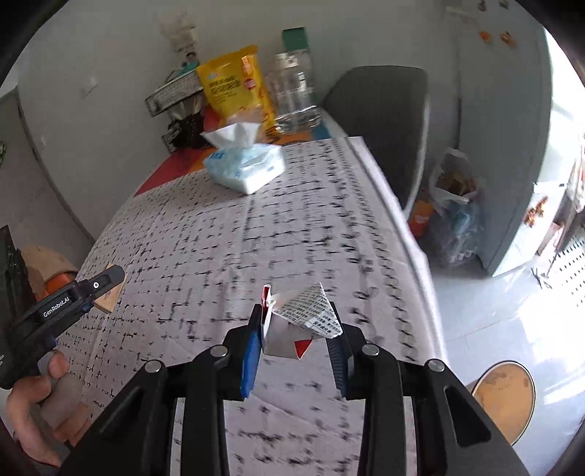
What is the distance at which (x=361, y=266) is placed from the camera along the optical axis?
0.218 metres

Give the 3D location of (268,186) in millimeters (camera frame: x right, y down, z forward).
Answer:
(-39, -108, 364)

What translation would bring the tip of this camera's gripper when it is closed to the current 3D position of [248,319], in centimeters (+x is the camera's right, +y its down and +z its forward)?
(-4.3, 2.9, 7.6)

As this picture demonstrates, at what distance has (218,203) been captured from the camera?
1.209ft

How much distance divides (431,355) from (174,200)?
51.0 cm

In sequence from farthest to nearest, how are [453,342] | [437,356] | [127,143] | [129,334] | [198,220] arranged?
[127,143] > [453,342] > [198,220] > [129,334] > [437,356]

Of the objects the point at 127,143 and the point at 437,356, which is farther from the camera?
the point at 127,143

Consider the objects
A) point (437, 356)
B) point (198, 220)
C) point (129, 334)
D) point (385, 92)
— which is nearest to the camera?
point (437, 356)

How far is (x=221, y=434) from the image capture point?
0.040 m

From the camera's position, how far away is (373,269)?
0.213 m

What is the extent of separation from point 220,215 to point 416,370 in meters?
0.331

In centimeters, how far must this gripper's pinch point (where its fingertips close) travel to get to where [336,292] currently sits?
8.6

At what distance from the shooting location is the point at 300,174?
1.215 ft

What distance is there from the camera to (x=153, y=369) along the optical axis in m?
0.057

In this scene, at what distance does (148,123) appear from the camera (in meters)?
0.778

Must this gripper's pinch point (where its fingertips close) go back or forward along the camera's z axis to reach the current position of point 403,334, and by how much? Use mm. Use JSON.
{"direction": "forward", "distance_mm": 33}

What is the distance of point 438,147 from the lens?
34.69 inches

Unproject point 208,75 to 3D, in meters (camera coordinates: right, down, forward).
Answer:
(-0.250, -0.522, 0.479)

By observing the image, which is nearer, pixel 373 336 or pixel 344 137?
pixel 373 336

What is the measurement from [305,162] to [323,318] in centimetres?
36.3

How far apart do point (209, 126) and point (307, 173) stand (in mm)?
479

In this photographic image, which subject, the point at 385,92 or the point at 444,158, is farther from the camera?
the point at 444,158

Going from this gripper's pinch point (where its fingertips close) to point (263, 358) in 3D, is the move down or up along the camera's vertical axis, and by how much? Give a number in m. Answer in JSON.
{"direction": "down", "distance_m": 0.055}

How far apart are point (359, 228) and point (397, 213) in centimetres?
6.4

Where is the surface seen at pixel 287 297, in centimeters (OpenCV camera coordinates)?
(-0.2, 2.6, 12.2)

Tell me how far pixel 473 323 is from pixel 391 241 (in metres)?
0.923

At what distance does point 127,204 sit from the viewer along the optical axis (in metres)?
0.536
